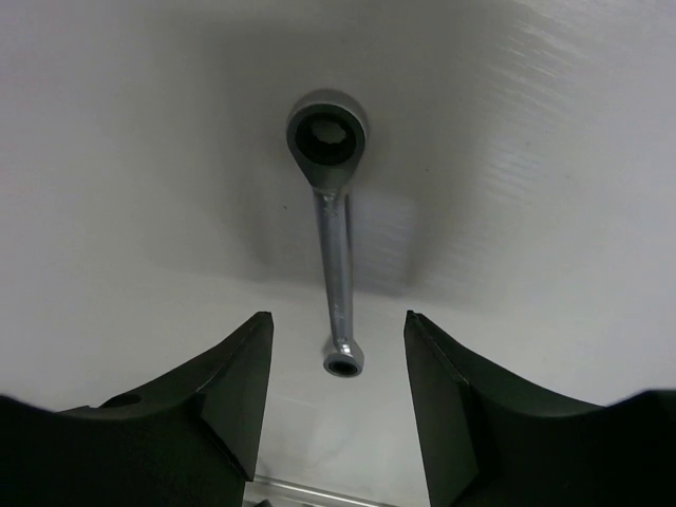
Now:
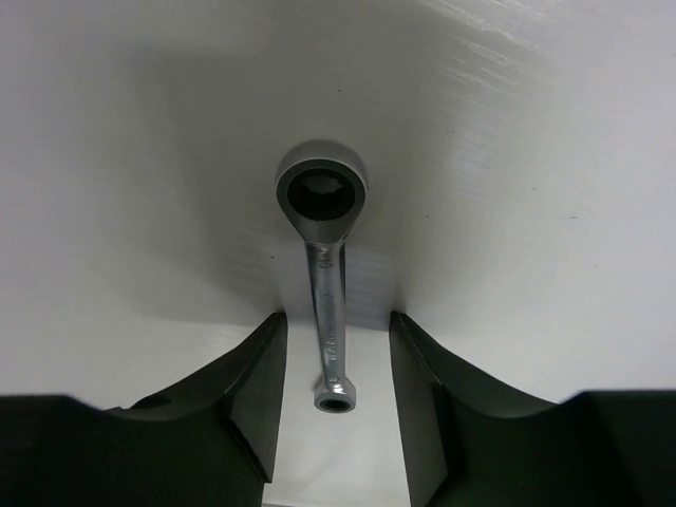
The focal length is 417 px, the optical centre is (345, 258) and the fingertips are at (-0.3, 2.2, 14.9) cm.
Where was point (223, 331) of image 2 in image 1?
[237, 285]
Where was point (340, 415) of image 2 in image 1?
[349, 379]
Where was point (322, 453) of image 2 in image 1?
[331, 424]
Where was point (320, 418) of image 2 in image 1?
[329, 382]
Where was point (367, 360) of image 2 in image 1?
[378, 331]
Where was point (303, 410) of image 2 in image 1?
[311, 373]
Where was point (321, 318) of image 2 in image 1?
[329, 274]
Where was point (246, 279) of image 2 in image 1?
[260, 230]
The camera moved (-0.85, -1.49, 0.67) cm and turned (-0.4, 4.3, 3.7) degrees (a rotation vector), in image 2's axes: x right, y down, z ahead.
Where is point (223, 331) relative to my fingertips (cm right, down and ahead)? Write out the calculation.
In image 1: (237, 285)
Lens distortion: small
With the camera's turn undone = (237, 285) rotated by (0.4, -4.3, -3.7) degrees = (205, 291)
Shift in y = 291 - 331 = -40 px
Pixels from centre = 291 - 258 = 33 px
Depth = (focal length * move down - pixels from centre * move ahead) / shift = (417 * (-1.49) - 33 * 0.67) / (-40) = (-621.33 - 22.11) / (-40) = -643.44 / (-40) = 16.1 cm
Right of the camera = (x - centre x) * depth / focal length = (223 - 345) * 16.1 / 417 = -4.7 cm
Down from the camera = (y - centre y) * depth / focal length = (331 - 258) * 16.1 / 417 = 2.8 cm
From the fingertips = (right, down, depth) - fingertips = (-4.7, 2.8, 16.1) - (-0.3, 2.2, 14.9) = (-4.4, 0.6, 1.2) cm
Is that point where the fingertips would close? maybe
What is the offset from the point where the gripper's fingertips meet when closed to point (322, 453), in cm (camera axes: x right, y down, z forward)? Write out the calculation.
In image 1: (331, 424)
Lens distortion: small
With the camera's turn undone = (331, 424) rotated by (0.4, -4.3, -3.7) degrees = (310, 423)
Shift in y = 423 - 453 = -30 px
Pixels from centre = 423 - 258 = 165 px
Depth = (focal length * move down - pixels from centre * move ahead) / shift = (417 * (-1.49) - 165 * 0.67) / (-30) = (-621.33 - 110.55) / (-30) = -731.88 / (-30) = 24.4 cm
Right of the camera = (x - centre x) * depth / focal length = (322 - 345) * 24.4 / 417 = -1.3 cm
Down from the camera = (y - centre y) * depth / focal length = (453 - 258) * 24.4 / 417 = 11.4 cm
From the fingertips = (right, down, depth) - fingertips = (-1.3, 11.4, 24.4) - (-0.3, 2.2, 14.9) = (-1.0, 9.2, 9.5) cm
Is that point where the fingertips would close? no
